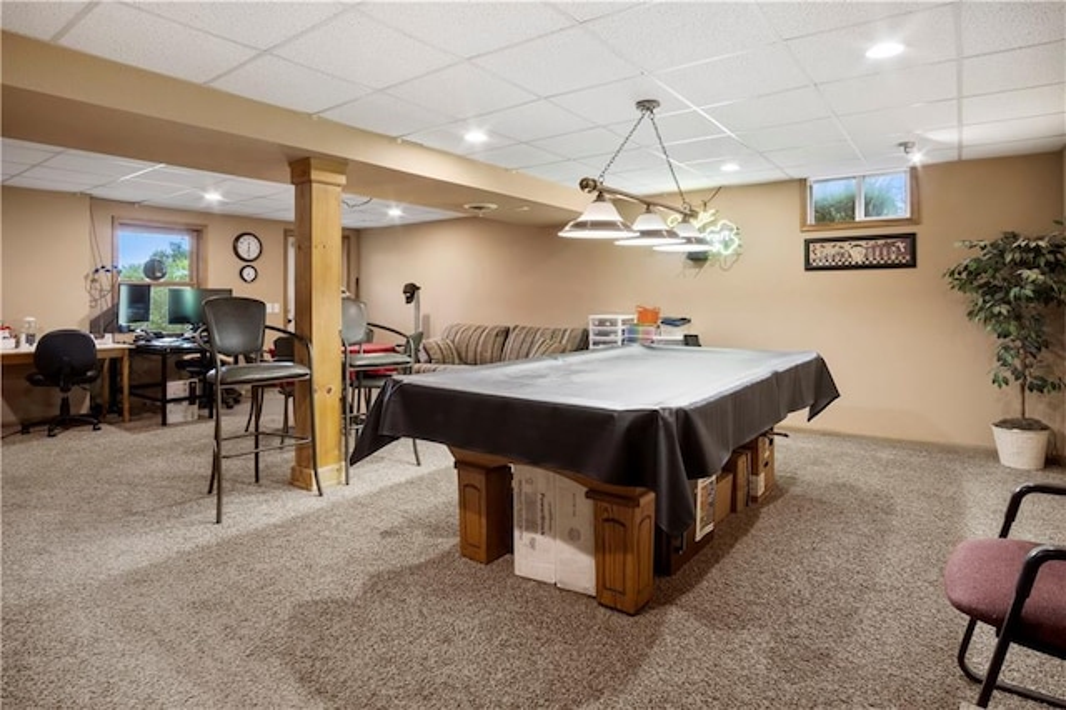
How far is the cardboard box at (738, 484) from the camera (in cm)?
361.2
